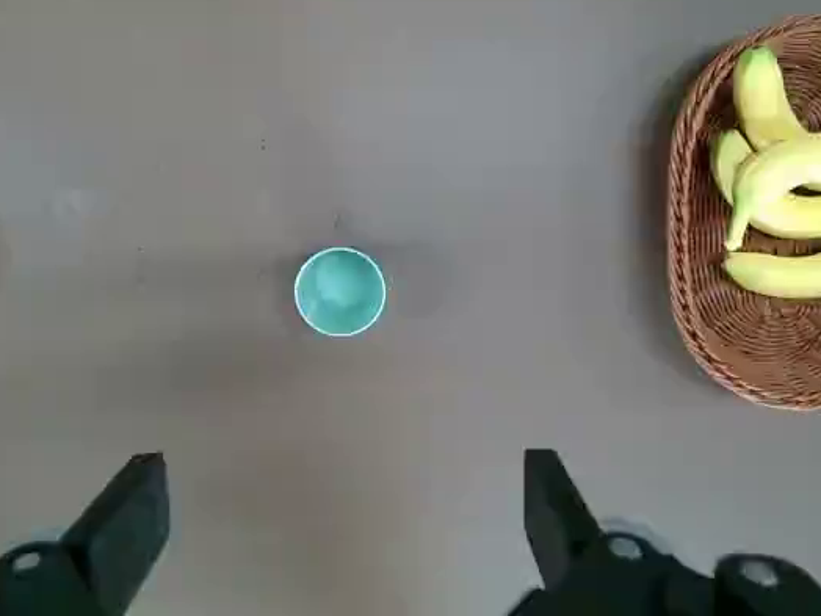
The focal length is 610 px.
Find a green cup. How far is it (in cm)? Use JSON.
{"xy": [339, 286], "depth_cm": 58.3}
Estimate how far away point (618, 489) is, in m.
0.622
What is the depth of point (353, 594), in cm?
63.3
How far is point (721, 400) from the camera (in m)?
0.613
